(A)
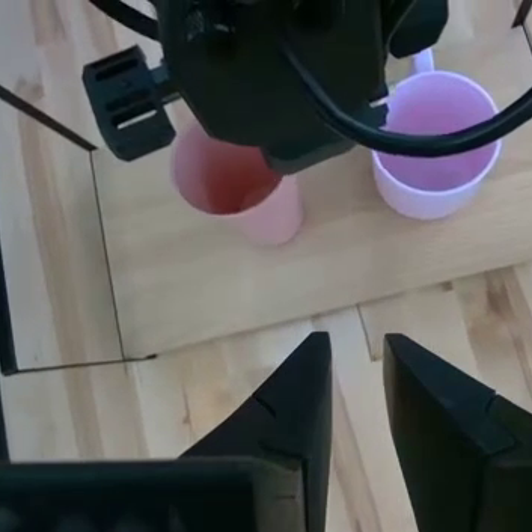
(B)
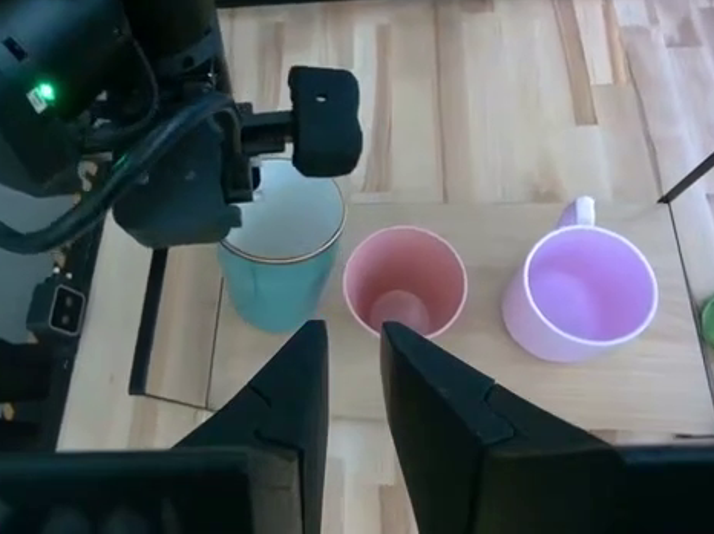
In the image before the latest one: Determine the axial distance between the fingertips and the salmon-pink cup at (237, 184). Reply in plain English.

The salmon-pink cup at (237, 184): 267 mm.

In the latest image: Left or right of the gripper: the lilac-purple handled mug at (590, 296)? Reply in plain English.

I'd say right.

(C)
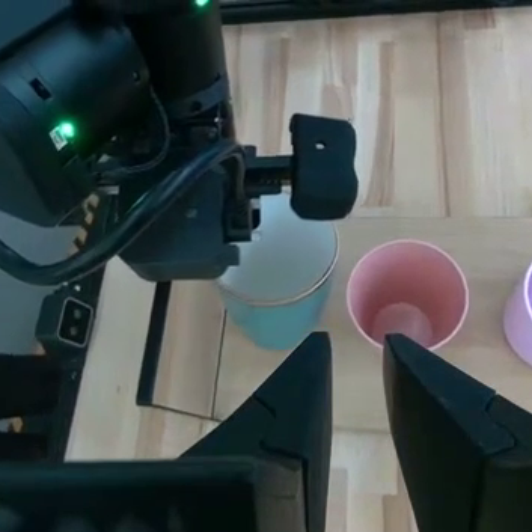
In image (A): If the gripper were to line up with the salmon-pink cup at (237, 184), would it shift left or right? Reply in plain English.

I'm going with left.

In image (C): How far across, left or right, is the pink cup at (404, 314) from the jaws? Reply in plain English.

Probably 61 mm to the right.

